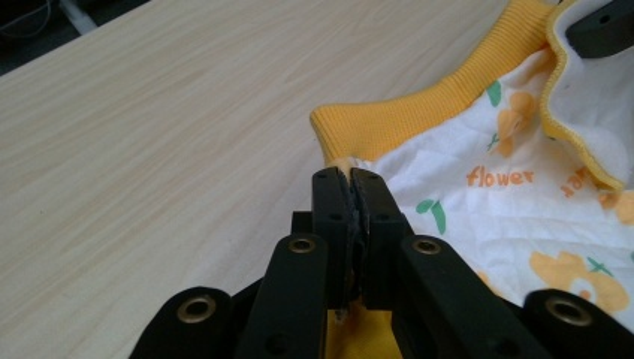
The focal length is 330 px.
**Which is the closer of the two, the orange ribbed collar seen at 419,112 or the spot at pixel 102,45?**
orange ribbed collar seen at 419,112

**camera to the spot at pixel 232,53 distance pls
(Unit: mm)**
263

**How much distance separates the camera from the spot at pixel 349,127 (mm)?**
103

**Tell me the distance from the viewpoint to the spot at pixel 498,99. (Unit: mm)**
130

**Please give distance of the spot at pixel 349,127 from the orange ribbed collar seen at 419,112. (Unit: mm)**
28

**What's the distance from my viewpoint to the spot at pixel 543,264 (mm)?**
133

